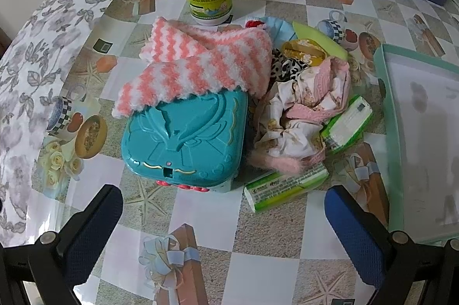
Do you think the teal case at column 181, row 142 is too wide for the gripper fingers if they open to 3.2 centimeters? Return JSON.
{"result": true}
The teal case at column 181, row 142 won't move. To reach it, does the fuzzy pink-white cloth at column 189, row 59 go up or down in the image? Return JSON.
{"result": "down"}
